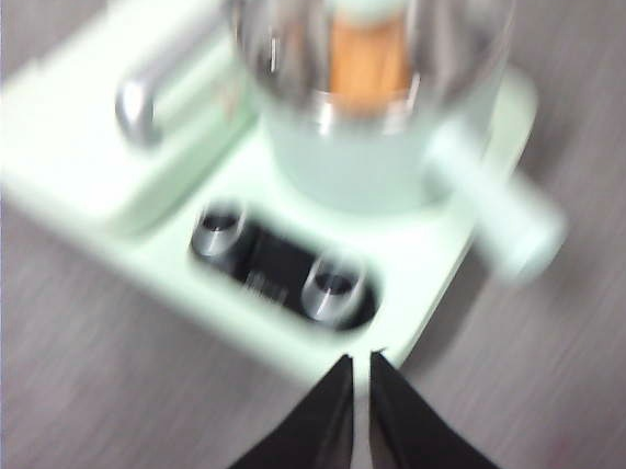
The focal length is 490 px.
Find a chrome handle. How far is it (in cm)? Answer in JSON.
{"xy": [137, 93], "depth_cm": 30.4}
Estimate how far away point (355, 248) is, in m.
0.32
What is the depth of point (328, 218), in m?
0.33
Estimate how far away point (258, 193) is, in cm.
34.9
